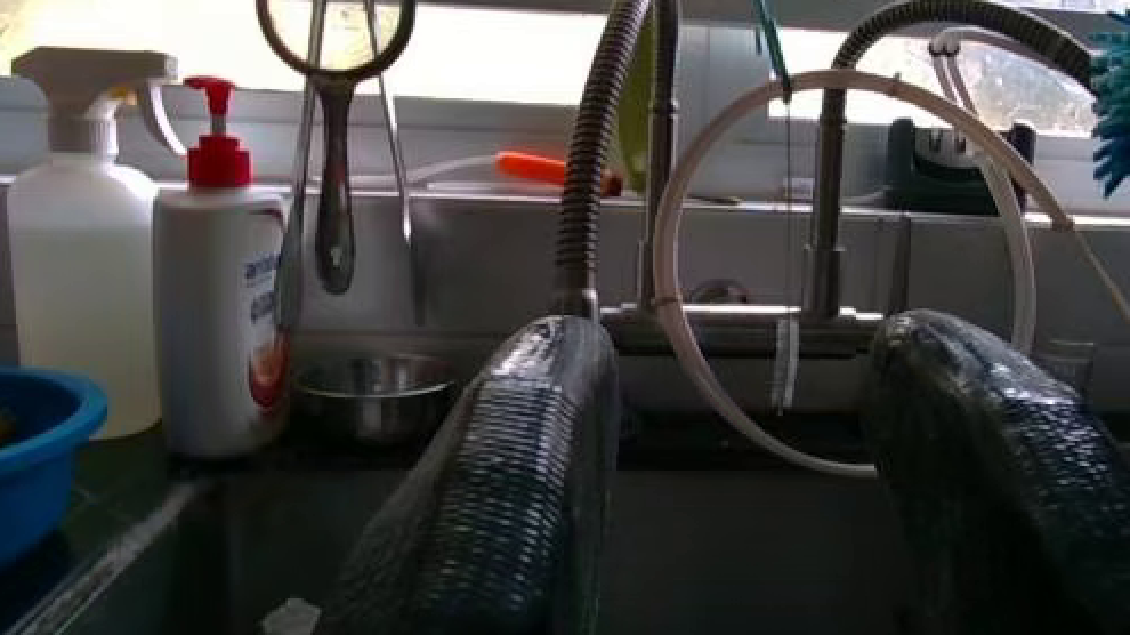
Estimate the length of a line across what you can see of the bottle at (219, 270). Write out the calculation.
Actual size ≈ 19.4 cm
Edge pixels: (216, 78), (222, 457)
Apparent size = √((222 − 216)² + (457 − 78)²) = 379 px
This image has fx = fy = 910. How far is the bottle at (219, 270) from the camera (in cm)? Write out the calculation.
Distance = focal length × actual size / apparent size = 910 × 19.4 / 379 = 46.6 cm
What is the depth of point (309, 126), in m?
0.510
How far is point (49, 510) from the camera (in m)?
0.354
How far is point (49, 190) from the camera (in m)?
0.469
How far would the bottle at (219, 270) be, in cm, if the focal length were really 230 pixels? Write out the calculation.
Distance = focal length × actual size / apparent size = 230 × 19.4 / 379 = 11.8 cm
